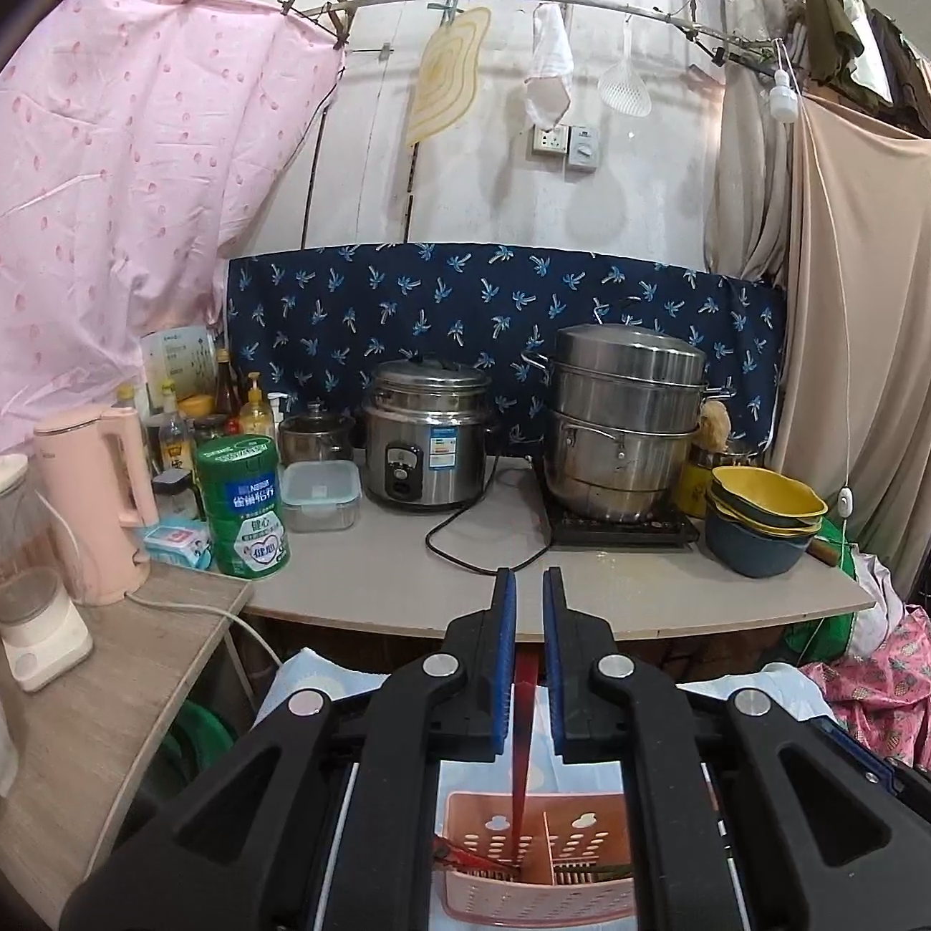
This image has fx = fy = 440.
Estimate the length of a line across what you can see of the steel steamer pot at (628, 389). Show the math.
Physical size ≈ 27.7 cm
Opposite edges: (545, 435), (699, 407)
Apparent size = √((699 - 545)² + (435 - 407)²) = 157 px
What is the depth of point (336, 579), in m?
0.581
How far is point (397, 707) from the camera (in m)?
0.063
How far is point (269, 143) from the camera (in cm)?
71.2
